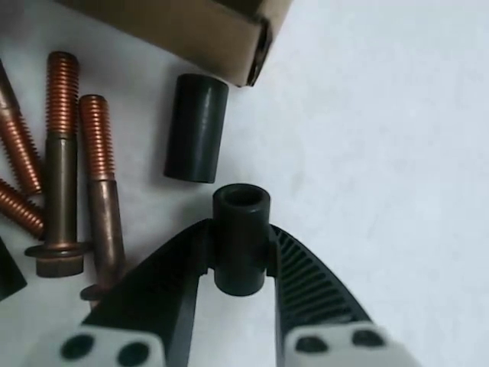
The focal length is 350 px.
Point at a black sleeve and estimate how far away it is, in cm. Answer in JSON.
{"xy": [242, 215], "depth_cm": 10.7}
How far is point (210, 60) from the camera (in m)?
0.113
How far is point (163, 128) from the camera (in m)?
0.128
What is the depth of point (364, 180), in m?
0.134
